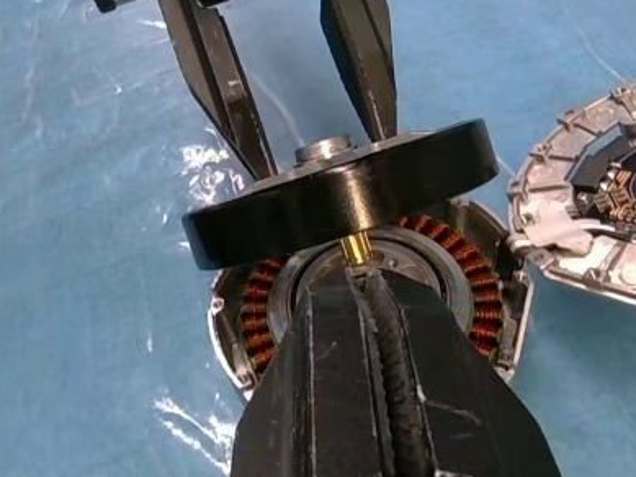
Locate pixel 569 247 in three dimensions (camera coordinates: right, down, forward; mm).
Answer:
(68, 2, 177)

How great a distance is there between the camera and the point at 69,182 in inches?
10.74

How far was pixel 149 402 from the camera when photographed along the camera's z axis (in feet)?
0.67

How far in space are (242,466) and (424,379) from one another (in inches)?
0.84

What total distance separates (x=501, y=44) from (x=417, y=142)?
197 mm

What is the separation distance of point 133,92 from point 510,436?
280 mm

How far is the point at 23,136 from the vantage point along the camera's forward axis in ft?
0.97

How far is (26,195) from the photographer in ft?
0.89

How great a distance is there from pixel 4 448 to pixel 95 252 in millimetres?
78

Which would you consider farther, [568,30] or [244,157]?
[568,30]

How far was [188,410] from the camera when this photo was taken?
201 millimetres

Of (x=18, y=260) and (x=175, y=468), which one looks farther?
(x=18, y=260)

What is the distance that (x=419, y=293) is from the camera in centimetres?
8.7

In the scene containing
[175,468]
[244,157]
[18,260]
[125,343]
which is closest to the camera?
[244,157]

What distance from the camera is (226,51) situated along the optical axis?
16.8 centimetres

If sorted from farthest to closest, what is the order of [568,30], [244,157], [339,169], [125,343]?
1. [568,30]
2. [125,343]
3. [244,157]
4. [339,169]

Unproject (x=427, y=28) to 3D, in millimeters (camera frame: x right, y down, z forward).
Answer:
(53, -102, 313)

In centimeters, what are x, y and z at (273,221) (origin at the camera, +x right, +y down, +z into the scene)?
(-0.9, -0.3, 12.5)

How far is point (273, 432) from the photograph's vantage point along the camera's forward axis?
67 mm

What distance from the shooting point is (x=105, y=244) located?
0.812ft

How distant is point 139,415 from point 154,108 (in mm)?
152

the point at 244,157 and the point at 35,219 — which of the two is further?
the point at 35,219
